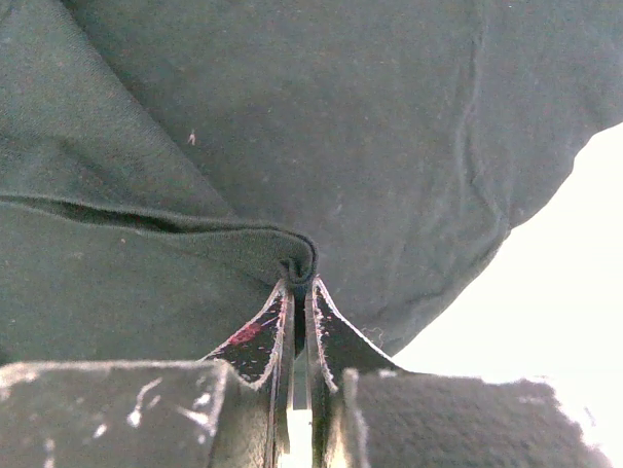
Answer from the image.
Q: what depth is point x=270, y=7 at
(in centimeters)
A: I'd say 20.2 centimeters.
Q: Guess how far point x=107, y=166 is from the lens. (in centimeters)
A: I'd say 17.7 centimeters.
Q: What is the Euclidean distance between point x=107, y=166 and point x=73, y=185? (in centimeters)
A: approx 1.7 centimeters
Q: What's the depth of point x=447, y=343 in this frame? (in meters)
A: Point x=447, y=343 sits about 0.313 meters away.
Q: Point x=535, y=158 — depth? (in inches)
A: 11.8 inches.
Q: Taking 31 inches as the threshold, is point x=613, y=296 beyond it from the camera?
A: no
